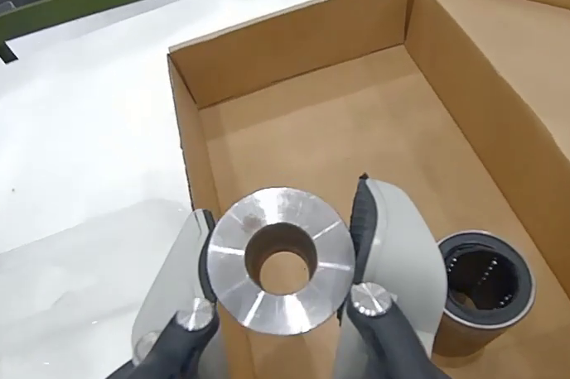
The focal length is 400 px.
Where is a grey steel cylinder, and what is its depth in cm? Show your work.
Pixel: (316, 223)
Edge pixels: (229, 208), (334, 314)
Size in the image = √((334 − 229)² + (314 − 208)²) = 149 px
Physical size ≈ 4.1 cm
Distance = focal length × physical size / size in the image = 400 × 4.1 / 149 = 11.0 cm
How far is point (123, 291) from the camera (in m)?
0.267
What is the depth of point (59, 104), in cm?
41.2
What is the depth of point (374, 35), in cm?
35.1
